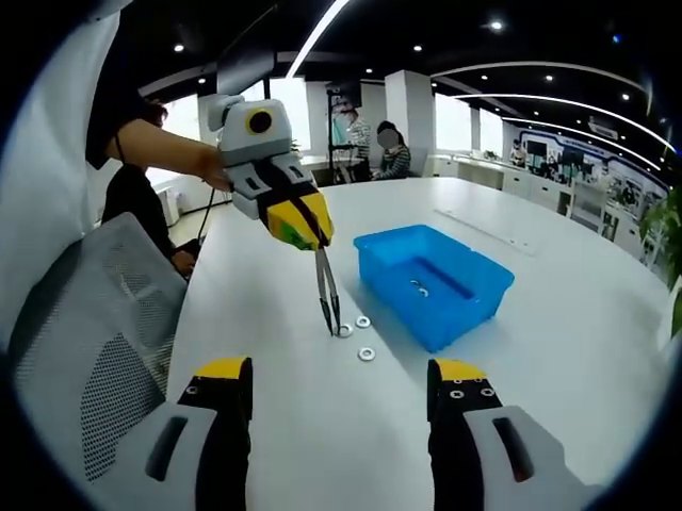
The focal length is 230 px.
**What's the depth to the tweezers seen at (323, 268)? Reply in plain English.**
It's about 171 millimetres away.

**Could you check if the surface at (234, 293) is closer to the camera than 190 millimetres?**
No

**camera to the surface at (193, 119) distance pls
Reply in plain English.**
About 3013 millimetres from the camera.

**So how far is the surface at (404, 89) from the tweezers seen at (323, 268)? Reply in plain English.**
It comes to 4570 millimetres.

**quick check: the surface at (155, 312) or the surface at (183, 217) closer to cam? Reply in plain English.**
The surface at (155, 312), it seems.

